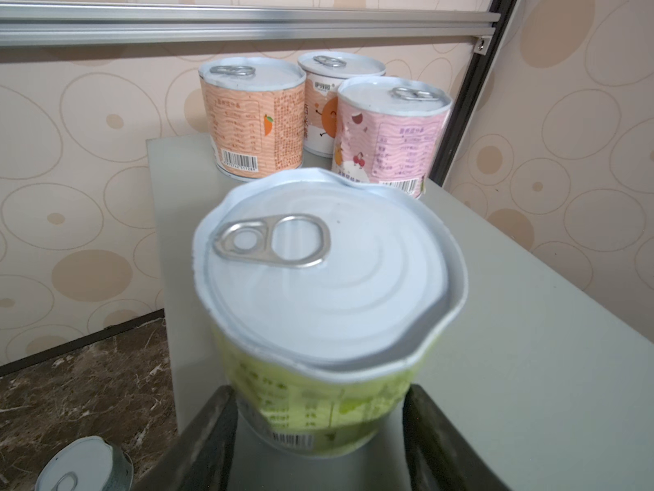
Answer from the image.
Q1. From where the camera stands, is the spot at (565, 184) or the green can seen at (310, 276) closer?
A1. green can seen at (310, 276)

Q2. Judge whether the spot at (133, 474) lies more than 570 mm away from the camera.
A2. no

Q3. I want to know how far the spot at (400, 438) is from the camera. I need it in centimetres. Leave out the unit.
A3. 10.1

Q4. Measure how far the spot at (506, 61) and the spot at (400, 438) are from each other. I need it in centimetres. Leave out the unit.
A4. 67.7

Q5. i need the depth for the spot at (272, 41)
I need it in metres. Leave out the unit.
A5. 0.377

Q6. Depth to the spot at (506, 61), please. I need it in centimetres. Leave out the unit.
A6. 54.6

